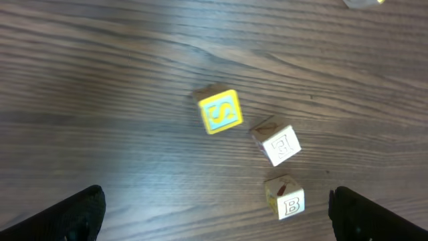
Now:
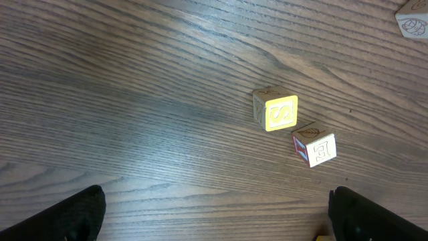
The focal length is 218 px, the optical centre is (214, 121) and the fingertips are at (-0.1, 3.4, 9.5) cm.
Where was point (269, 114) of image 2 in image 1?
[207, 114]
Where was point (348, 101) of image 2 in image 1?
[306, 87]
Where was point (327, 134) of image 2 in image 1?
[284, 127]
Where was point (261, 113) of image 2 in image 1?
[201, 115]
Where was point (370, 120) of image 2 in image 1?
[337, 104]
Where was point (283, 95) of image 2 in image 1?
[220, 91]
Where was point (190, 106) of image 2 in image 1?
[126, 120]
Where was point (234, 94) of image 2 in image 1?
[172, 100]
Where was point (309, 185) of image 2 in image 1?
[287, 186]
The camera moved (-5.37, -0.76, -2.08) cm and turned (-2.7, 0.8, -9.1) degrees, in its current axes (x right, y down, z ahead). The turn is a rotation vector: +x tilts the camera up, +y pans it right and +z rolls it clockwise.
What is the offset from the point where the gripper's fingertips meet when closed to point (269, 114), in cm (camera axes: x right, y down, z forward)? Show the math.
In image 1: (207, 114)
Lens distortion: small
Corrected for the turn = (207, 114) rotated by (2.7, -0.8, 9.1) degrees = (206, 102)
Shift in x = 206 − 269 = -63 px
Pixels from centre = 206 − 214 = -8 px
Depth = (focal length × move right − pixels from centre × move ahead) / shift = (218 × (-5.37) − (-8) × (-2.08)) / (-63) = (-1170.66 − 16.64) / (-63) = -1187.3 / (-63) = 18.8 cm
Right of the camera = (x − centre x) × depth / focal length = (269 − 214) × 18.8 / 218 = 4.7 cm
Down from the camera = (y − centre y) × depth / focal length = (114 − 121) × 18.8 / 218 = -0.6 cm
From the fingertips = (right, down, depth) − fingertips = (4.7, -0.6, 18.8) − (-0.1, 3.4, 9.5) = (4.8, -4.0, 9.3) cm
If I closed now, would that point be between the fingertips? no
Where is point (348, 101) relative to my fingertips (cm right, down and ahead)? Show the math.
In image 1: (306, 87)
Lens distortion: small
Corrected for the turn = (306, 87) rotated by (2.7, -0.8, 9.1) degrees = (308, 91)
Shift in x = 308 − 348 = -40 px
Pixels from centre = 308 − 214 = 94 px
Depth = (focal length × move right − pixels from centre × move ahead) / shift = (218 × (-5.37) − 94 × (-2.08)) / (-40) = (-1170.66 − (-195.52)) / (-40) = -975.14 / (-40) = 24.4 cm
Right of the camera ≈ 15.2 cm
Down from the camera ≈ -2.2 cm
From the fingertips = (right, down, depth) − fingertips = (15.2, -2.2, 24.4) − (-0.1, 3.4, 9.5) = (15.3, -5.6, 14.9) cm
If I closed now, would that point be between the fingertips? no
